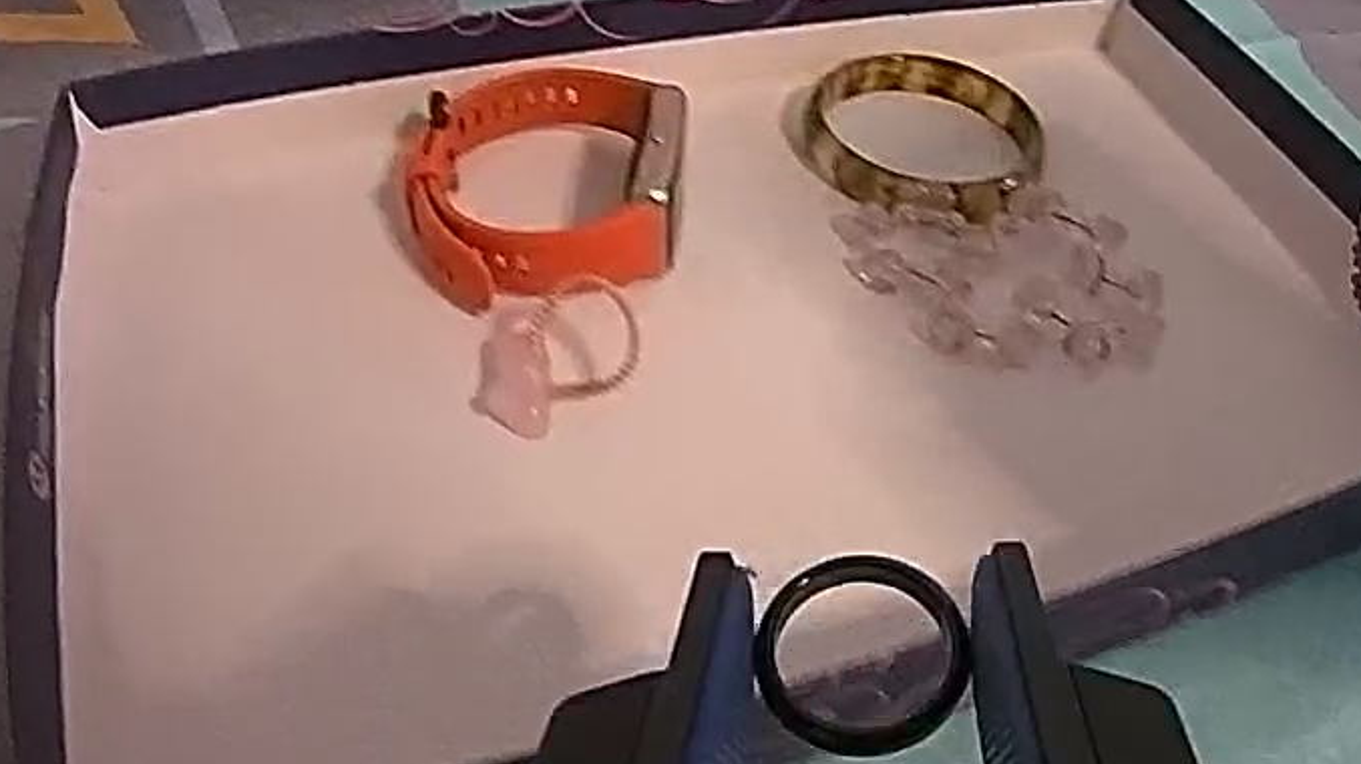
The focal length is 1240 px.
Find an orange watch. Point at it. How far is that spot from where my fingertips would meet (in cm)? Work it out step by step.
Where the fingertips would meet: at (852, 596), depth: about 13.1 cm
Orange watch: at (479, 262), depth: about 23.7 cm
Ahead = object depth - fingertip depth = 23.7 - 13.1 = 10.6 cm
Right of the fingertips: about -7.4 cm
Down from the fingertips: about -3.7 cm
Total distance = sqrt(ahead^2 + right^2 + down^2) = sqrt(10.6^2 + (-7.4)^2 + (-3.7)^2) = 13.4 cm
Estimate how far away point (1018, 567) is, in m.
0.12
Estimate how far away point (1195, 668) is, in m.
0.21
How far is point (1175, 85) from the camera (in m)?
0.35
